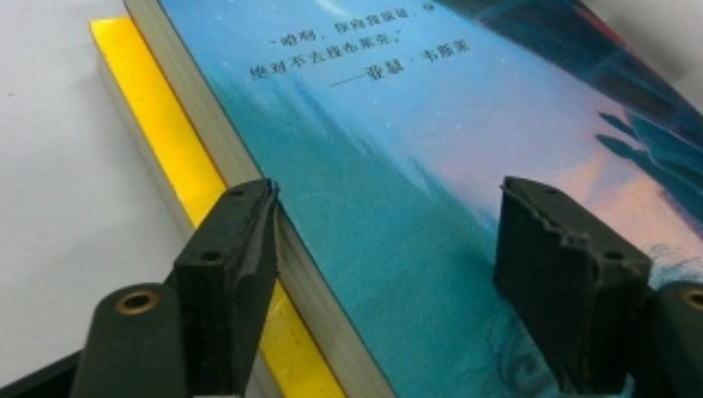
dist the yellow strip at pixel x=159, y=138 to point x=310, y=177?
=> Around 0.06 m
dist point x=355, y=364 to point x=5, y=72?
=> Around 0.13 m
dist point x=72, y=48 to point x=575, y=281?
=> Around 0.16 m
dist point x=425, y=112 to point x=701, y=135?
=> Around 0.10 m
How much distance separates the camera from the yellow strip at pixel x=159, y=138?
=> Around 0.13 m
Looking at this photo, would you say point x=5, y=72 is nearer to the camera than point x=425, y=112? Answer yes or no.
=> No
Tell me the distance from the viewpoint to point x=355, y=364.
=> Around 0.09 m
